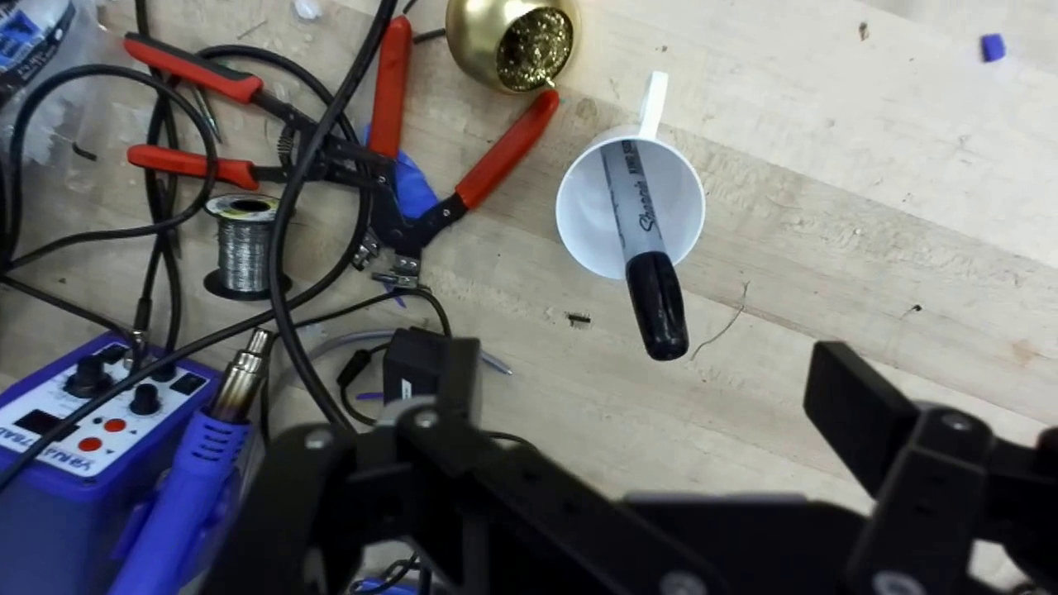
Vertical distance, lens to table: 376 mm
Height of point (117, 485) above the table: 116 mm
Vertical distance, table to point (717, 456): 0 mm
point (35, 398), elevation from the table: 85 mm
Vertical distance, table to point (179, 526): 114 mm
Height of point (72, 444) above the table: 107 mm
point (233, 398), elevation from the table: 70 mm
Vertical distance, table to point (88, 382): 62 mm
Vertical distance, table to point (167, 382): 30 mm
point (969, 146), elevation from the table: 0 mm
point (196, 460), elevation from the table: 96 mm
